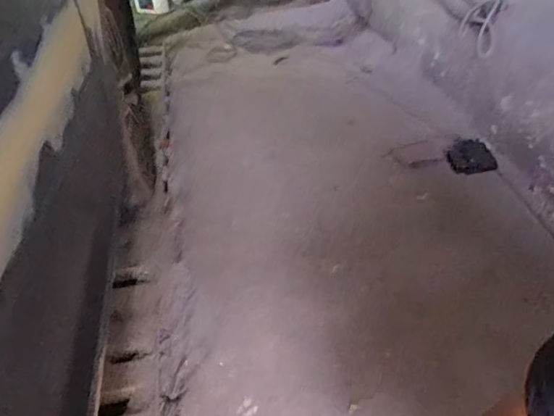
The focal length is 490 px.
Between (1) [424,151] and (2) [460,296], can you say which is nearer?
(2) [460,296]

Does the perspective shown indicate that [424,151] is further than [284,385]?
Yes

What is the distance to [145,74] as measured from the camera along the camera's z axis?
6.811 feet

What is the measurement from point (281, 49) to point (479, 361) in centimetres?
164.1

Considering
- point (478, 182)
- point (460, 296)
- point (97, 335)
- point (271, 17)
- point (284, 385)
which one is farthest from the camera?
point (271, 17)

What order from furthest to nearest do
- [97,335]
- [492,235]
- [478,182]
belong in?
[478,182] > [492,235] > [97,335]

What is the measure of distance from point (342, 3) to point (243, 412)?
2059mm

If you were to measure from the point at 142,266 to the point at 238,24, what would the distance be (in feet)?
5.620

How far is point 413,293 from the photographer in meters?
1.080

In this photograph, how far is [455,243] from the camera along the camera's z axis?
1194 mm

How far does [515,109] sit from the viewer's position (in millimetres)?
1294

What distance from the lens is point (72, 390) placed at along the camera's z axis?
2.060 feet

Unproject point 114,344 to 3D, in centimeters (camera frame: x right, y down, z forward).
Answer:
(-33.6, 28.1, 101.8)

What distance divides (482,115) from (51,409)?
4.247ft

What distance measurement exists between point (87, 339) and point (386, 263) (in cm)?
69.4

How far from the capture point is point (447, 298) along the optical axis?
42.32 inches

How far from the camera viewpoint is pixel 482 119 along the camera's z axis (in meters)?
1.412

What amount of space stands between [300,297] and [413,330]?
238 millimetres

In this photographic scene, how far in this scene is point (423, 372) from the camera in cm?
90.7

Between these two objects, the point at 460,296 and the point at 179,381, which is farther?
the point at 460,296

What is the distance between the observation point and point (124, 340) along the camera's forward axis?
103.0cm

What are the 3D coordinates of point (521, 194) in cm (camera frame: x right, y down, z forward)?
(62.6, -3.4, 126.7)

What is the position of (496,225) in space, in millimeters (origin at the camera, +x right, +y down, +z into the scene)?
(543, 42, 1222)
